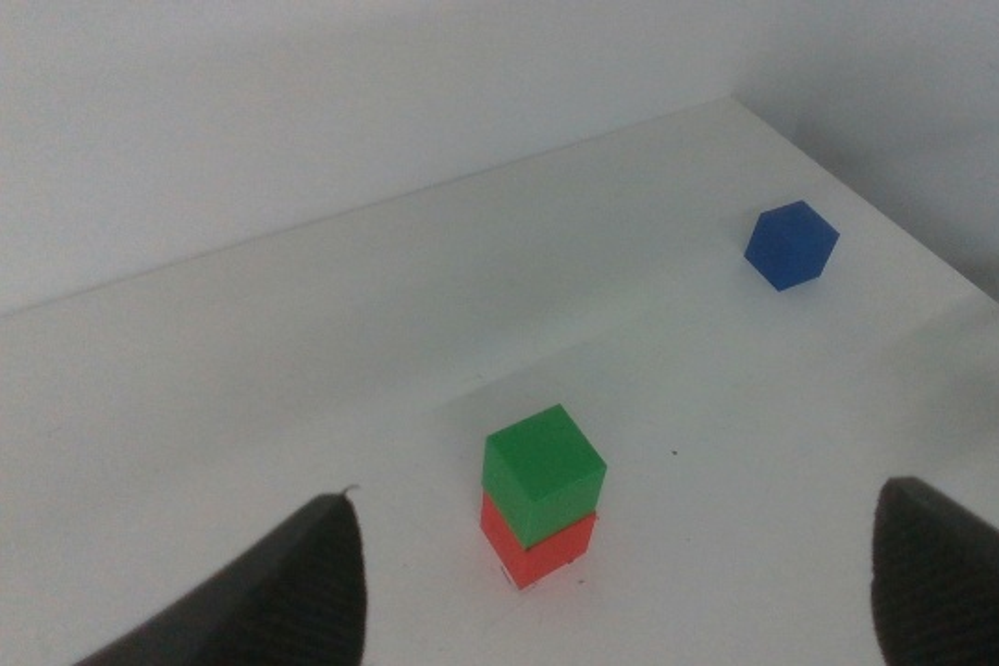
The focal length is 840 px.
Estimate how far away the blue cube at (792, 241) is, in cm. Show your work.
Real span: about 6.8 cm
Edges: (761, 273), (819, 215)
Apparent span = sqrt((819 - 761)^2 + (273 - 215)^2) = 82 px
Depth = focal length * real span / apparent span = 840 * 6.8 / 82 = 69.7 cm
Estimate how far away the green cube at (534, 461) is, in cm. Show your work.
Real span: about 6.5 cm
Edges: (512, 426), (573, 521)
Apparent span = sqrt((573 - 512)^2 + (521 - 426)^2) = 113 px
Depth = focal length * real span / apparent span = 840 * 6.5 / 113 = 48.3 cm
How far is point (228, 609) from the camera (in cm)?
8.4
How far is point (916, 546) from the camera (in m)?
0.10
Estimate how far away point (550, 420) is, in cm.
46.8
